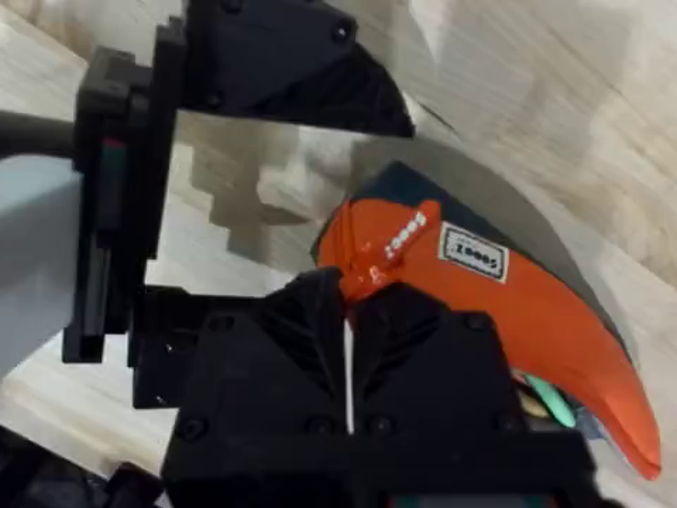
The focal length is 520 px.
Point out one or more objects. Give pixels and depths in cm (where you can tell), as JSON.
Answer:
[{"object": "pens", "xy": [554, 402], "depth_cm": 30.0}, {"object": "orange fabric", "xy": [494, 302]}]

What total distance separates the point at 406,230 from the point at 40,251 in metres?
0.113

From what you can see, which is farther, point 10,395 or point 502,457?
point 10,395

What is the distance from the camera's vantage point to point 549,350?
0.219 meters

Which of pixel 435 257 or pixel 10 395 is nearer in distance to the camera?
pixel 435 257

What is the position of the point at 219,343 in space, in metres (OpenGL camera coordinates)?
(-0.035, -0.026, -0.151)

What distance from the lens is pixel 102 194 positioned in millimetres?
154

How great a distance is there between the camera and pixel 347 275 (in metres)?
0.188

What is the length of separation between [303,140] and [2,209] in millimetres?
191

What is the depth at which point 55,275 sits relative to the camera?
0.497 ft

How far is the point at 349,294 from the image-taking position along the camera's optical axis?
18.4 cm

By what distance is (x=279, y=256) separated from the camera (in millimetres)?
338

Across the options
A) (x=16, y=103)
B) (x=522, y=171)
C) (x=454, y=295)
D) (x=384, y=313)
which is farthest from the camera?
(x=16, y=103)

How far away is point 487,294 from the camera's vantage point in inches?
8.48

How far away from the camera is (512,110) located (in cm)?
27.0

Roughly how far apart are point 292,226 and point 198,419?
203 mm

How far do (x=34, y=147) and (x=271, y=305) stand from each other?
0.284 feet

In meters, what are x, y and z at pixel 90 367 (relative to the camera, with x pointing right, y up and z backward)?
(-0.199, -0.091, -0.418)
